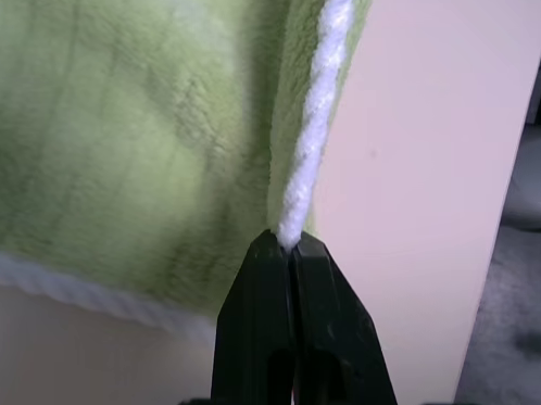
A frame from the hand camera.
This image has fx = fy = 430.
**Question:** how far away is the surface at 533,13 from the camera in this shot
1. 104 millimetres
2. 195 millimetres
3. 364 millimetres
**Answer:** 2.

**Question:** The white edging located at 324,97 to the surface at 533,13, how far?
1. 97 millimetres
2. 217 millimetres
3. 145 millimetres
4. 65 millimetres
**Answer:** 3.

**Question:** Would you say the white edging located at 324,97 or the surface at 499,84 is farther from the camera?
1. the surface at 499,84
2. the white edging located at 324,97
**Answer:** 1.

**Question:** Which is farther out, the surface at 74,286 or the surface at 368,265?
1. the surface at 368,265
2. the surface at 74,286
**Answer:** 1.

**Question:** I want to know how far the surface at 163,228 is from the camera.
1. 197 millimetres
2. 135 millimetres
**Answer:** 2.

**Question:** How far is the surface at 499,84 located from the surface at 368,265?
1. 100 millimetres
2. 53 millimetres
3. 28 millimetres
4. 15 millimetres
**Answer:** 1.

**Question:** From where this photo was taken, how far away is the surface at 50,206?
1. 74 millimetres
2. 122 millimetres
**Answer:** 2.

